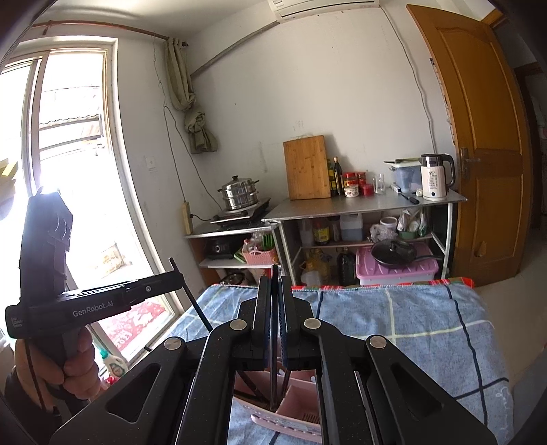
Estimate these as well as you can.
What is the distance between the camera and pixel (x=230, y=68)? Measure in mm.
About 1341 mm
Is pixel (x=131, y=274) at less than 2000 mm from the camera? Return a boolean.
False
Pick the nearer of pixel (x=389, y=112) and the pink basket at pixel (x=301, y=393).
The pink basket at pixel (x=301, y=393)
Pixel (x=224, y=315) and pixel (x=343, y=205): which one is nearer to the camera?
Pixel (x=224, y=315)
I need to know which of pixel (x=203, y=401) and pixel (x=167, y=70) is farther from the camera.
Pixel (x=167, y=70)
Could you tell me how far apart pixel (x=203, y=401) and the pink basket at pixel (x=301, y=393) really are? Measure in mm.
About 222 mm
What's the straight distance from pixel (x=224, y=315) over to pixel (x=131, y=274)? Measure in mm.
About 3224 mm
